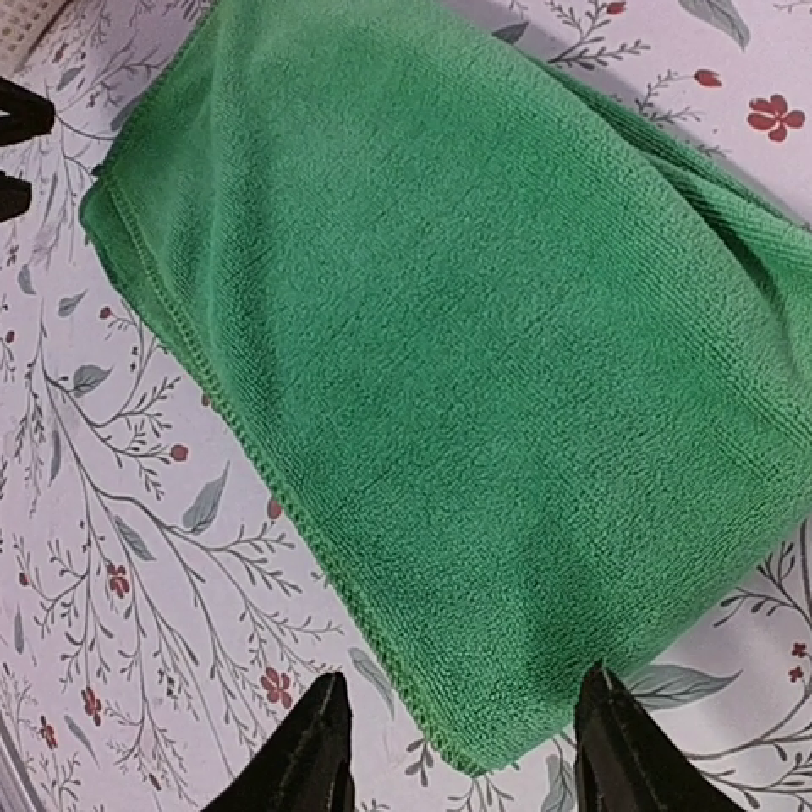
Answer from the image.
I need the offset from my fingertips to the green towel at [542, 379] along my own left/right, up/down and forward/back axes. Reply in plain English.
Relative to the jaws and in their own frame, the green towel is 19mm to the right, 35mm up and 62mm forward.
